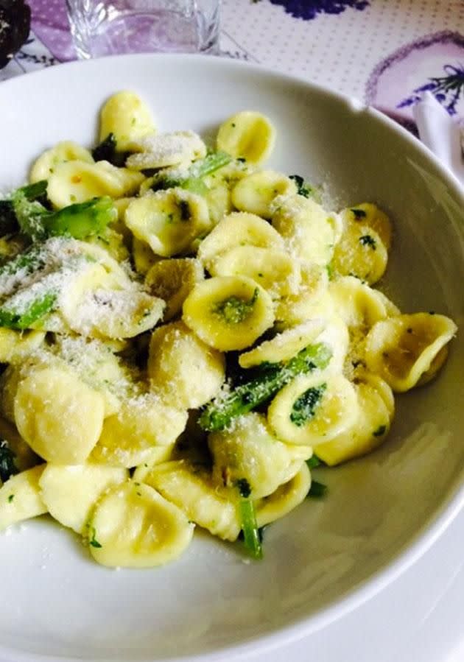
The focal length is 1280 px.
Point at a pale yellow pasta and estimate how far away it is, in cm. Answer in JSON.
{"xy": [108, 306], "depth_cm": 33.6}
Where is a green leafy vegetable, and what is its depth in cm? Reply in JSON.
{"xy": [262, 386], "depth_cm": 32.3}
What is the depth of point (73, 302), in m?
0.335
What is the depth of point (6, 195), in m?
0.375
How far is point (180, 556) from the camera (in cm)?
31.4
